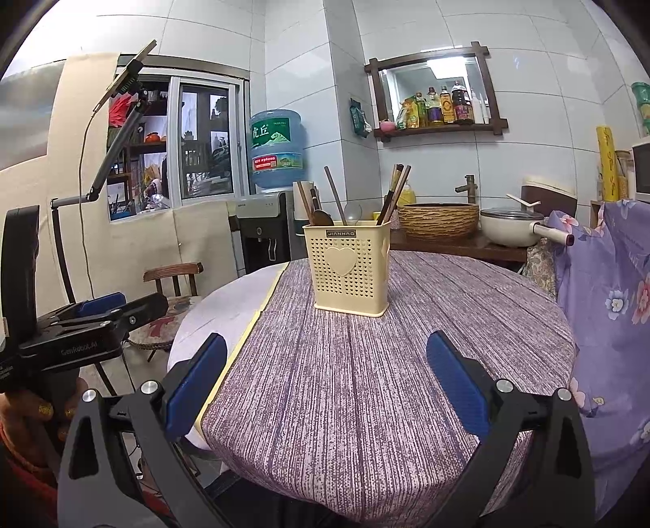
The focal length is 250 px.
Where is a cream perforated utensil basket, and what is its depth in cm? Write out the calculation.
Pixel: (348, 257)
Edge pixels: (310, 268), (388, 268)
Apparent size = 388 − 310 = 78 px
True size ≈ 13.5 cm
Depth = focal length × true size / apparent size = 250 × 13.5 / 78 = 43.3 cm
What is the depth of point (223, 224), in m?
1.165
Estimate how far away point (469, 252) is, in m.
0.808
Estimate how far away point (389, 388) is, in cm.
24.3
